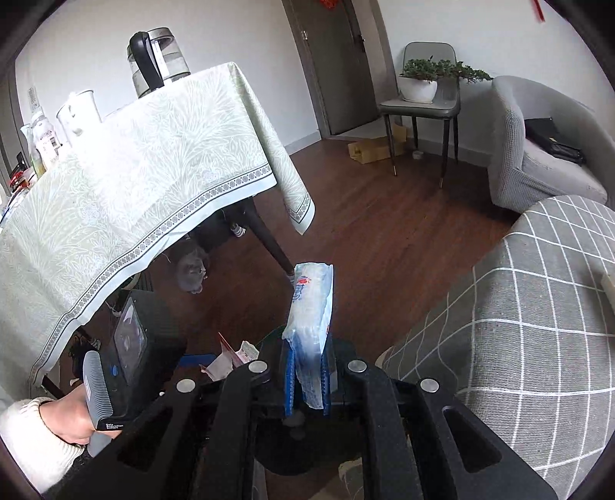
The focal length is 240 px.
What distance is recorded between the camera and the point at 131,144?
10.97 inches

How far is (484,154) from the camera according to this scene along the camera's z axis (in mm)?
1065

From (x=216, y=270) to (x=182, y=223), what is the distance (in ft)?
2.149

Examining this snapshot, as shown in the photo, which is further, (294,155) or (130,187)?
(294,155)

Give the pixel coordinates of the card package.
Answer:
(230, 356)

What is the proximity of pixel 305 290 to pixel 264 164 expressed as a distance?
1.295 feet

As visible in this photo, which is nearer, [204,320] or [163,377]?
[163,377]

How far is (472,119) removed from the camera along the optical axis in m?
0.981

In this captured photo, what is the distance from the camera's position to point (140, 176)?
0.316 meters

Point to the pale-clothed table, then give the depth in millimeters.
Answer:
[153, 161], 323 millimeters

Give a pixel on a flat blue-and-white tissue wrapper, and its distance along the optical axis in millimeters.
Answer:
[309, 315], 97 millimeters

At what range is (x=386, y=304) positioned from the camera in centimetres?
70.4

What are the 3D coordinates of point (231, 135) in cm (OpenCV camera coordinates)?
(-14.2, -23.3, 38.7)

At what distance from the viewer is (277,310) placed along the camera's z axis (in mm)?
791

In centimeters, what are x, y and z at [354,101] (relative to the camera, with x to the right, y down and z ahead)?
(50.2, -165.4, 204.5)

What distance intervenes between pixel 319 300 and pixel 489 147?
1.613 meters

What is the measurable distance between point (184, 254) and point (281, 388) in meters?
0.909

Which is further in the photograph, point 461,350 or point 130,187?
point 130,187

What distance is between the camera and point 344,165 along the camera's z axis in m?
1.502

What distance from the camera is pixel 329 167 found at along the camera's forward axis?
154.6 cm
